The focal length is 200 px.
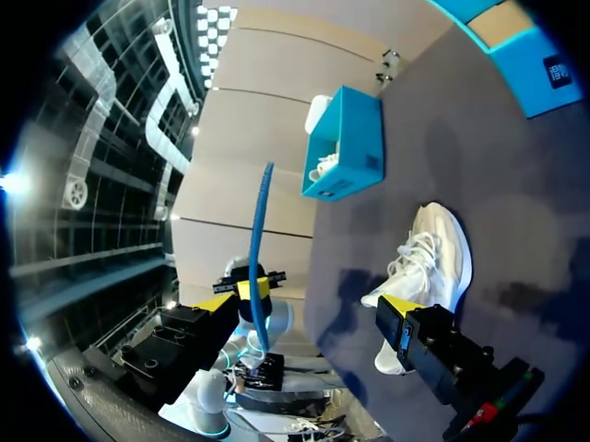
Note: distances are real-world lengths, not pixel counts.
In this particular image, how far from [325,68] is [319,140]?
1.557 metres

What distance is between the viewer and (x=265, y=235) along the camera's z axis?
172.9cm

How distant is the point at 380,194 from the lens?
501mm

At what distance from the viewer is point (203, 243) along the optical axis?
1.630 metres

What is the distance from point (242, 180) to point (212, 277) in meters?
1.047

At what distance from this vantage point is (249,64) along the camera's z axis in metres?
1.453

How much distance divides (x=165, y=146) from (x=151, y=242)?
317.7cm

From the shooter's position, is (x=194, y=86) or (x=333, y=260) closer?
(x=333, y=260)

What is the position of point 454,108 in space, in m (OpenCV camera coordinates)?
(0.291, -0.235, 0.246)

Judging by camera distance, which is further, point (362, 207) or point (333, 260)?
point (333, 260)

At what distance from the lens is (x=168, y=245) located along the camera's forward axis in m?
5.395

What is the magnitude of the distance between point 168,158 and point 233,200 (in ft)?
16.025

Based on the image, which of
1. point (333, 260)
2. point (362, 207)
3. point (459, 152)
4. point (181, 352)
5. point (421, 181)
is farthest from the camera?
point (333, 260)

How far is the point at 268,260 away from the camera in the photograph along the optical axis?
1834 mm

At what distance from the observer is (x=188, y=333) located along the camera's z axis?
0.061 m

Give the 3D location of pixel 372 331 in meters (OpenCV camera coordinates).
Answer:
(0.167, 0.272, 0.427)

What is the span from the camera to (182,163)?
5.168 metres

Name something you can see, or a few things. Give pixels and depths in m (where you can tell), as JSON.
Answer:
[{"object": "insole", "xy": [258, 238]}, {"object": "shoe", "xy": [418, 267], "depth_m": 0.231}]
